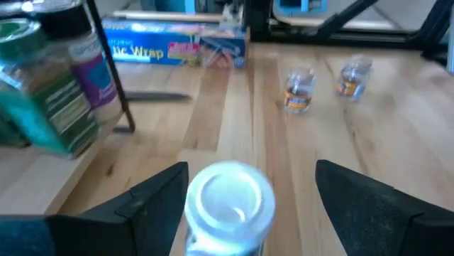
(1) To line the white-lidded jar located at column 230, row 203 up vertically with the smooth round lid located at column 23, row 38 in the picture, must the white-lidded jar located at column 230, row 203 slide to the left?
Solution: yes
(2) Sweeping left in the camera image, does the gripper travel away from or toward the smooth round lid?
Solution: toward
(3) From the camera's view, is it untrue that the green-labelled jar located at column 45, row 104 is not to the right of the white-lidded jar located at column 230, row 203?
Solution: no
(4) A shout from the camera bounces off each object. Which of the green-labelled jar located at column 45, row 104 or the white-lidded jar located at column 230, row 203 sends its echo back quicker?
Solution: the white-lidded jar
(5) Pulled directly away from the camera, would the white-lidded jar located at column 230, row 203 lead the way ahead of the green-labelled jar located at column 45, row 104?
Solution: no
